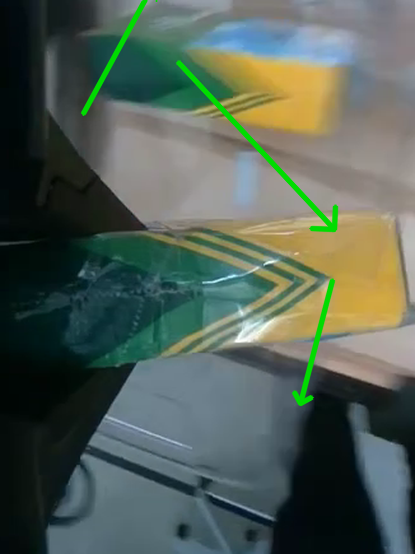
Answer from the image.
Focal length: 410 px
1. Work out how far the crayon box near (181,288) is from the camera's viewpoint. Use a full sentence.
The camera's distance to the crayon box near (181,288) comes out to 74mm.
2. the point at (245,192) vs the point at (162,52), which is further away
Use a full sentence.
Measured from the camera, the farther of the point at (245,192) and the point at (162,52) is the point at (245,192).
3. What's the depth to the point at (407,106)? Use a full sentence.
The range from the camera to the point at (407,106) is 212mm.
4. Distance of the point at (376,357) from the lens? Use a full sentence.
Relative to the camera, the point at (376,357) sits at a depth of 290mm.
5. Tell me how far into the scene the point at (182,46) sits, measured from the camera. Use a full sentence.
Seen from the camera, the point at (182,46) lies at a depth of 158mm.
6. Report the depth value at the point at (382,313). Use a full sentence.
The point at (382,313) has a depth from the camera of 83mm.
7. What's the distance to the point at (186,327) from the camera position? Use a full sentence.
The distance between the lens and the point at (186,327) is 75mm.
